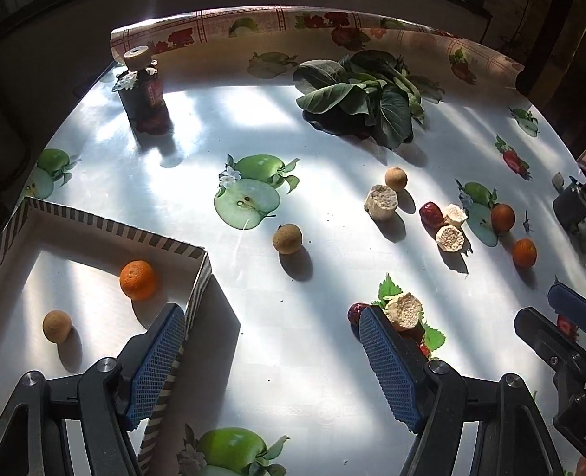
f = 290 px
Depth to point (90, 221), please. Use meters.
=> It's roughly 0.209m from the lens.
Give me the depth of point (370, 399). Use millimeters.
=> 187mm, roughly.
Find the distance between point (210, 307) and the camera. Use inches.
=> The camera is 8.3in from point (210, 307).
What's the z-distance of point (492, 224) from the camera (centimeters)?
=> Somewhere near 27.3cm.
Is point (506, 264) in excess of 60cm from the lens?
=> no
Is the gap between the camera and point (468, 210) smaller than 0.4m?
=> yes
